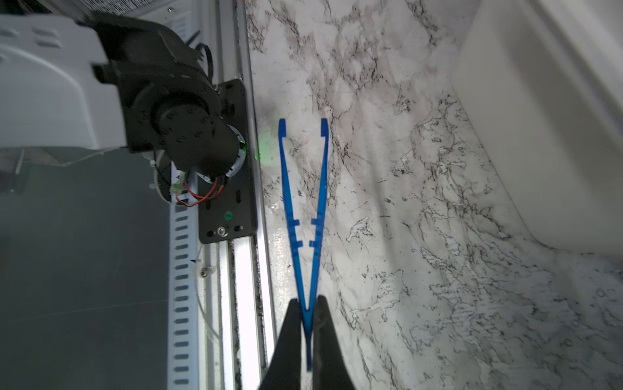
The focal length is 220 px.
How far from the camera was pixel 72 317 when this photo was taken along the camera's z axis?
27.9cm

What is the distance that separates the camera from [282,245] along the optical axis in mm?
242

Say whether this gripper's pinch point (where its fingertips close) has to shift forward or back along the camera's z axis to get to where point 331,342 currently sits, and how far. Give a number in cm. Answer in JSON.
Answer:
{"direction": "back", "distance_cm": 2.6}

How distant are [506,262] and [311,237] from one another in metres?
0.180

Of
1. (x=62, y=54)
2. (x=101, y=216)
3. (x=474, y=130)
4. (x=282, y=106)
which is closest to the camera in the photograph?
(x=62, y=54)

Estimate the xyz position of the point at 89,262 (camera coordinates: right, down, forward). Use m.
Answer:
(-0.288, 0.095, 0.293)

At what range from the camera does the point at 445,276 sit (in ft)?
0.664

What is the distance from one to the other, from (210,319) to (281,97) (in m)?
0.263

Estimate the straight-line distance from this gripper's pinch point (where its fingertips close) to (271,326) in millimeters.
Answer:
159

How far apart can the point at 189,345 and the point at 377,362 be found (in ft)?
0.645

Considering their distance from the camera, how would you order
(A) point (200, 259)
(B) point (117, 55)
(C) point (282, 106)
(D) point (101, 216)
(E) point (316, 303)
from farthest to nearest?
1. (D) point (101, 216)
2. (C) point (282, 106)
3. (A) point (200, 259)
4. (B) point (117, 55)
5. (E) point (316, 303)

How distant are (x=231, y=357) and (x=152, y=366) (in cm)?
9.8

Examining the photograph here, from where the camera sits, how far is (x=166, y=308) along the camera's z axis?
0.837 ft

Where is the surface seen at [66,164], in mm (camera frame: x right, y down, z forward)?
(-372, -34, 341)

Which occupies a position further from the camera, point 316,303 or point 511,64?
point 511,64

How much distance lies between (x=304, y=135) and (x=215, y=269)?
180 millimetres

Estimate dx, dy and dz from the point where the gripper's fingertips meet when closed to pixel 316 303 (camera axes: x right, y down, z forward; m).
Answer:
(0.006, -0.007, -0.007)

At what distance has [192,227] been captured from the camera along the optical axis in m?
0.270

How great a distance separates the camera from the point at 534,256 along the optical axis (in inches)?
7.55

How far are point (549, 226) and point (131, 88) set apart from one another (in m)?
0.318

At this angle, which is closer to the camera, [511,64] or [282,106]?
[511,64]

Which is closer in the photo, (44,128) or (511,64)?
(44,128)

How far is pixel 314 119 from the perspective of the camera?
0.880ft

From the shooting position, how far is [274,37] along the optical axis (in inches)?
12.23

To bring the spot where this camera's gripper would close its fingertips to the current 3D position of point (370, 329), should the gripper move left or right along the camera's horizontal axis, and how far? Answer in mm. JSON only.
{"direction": "right", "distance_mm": 65}

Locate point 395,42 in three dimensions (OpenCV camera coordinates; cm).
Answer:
(11.4, -16.7, 26.7)

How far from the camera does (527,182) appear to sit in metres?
0.176
